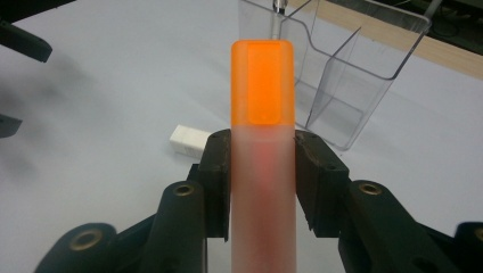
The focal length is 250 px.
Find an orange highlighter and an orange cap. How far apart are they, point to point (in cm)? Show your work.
Orange highlighter: pixel (263, 246), depth ≈ 8.4 cm
Orange cap: pixel (262, 58), depth ≈ 8.6 cm
Difference in the image plane ≈ 6.5 cm
Depth difference = 8.6 - 8.4 = 0.2 cm
Total distance = √(difference in the image plane² + depth difference²) = √(6.5² + 0.2²) = 6.5 cm
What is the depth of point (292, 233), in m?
0.09
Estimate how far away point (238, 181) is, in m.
0.09
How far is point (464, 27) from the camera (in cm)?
156.0
